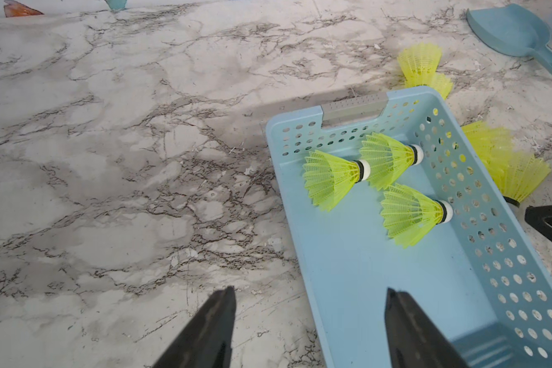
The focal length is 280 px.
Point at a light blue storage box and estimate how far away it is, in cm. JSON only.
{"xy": [474, 276], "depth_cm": 31.8}
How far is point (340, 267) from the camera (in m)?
0.302
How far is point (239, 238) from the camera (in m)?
0.307
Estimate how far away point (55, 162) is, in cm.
32.1
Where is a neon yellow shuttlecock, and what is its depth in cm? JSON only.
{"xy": [413, 213], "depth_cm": 31.6}
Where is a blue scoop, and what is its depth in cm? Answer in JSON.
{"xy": [510, 28], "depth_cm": 53.0}
